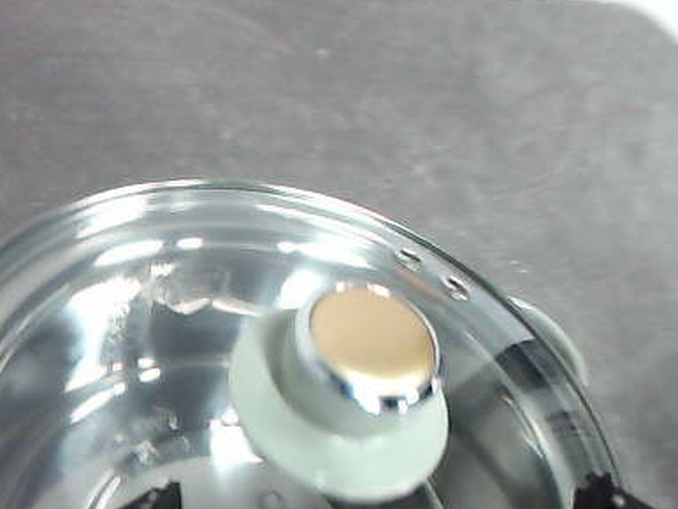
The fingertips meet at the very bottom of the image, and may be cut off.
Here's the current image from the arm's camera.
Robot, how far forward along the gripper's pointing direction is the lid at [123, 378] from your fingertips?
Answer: 17.9 cm
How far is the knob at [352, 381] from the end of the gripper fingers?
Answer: 8.7 cm
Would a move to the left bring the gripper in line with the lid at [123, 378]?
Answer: Yes
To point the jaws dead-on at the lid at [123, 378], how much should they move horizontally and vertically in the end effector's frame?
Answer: Left 10.2 cm, then down 5.3 cm
